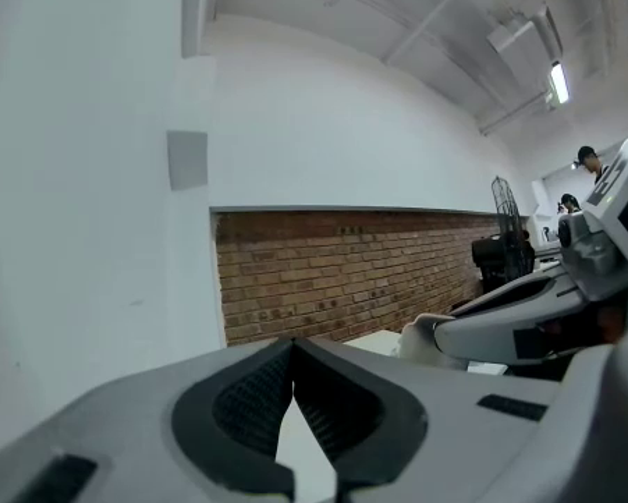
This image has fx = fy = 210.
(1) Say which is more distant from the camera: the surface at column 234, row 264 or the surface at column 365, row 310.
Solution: The surface at column 365, row 310
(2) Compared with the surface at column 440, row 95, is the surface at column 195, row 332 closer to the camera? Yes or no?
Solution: Yes
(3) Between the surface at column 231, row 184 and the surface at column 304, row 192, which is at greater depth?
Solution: The surface at column 304, row 192
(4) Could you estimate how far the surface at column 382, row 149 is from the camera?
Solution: 137.3 centimeters
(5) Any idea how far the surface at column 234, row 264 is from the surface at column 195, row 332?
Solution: 38.4 centimeters
